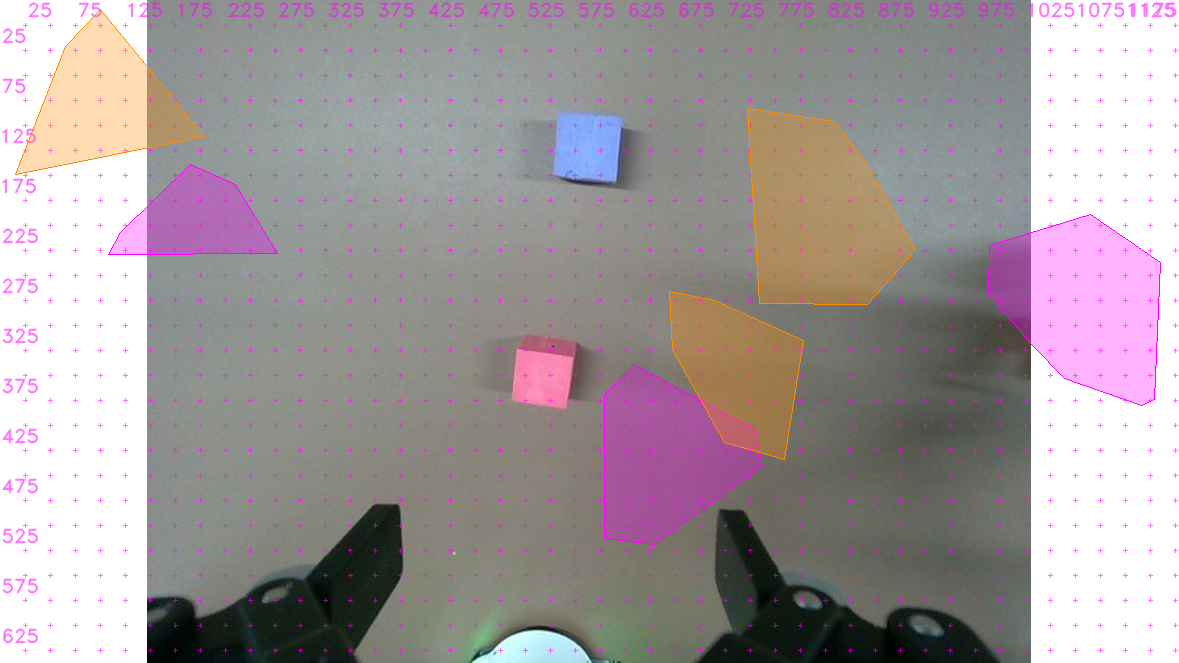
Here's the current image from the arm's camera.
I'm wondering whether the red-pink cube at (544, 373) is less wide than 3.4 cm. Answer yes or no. No
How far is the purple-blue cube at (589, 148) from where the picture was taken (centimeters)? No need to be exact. 51
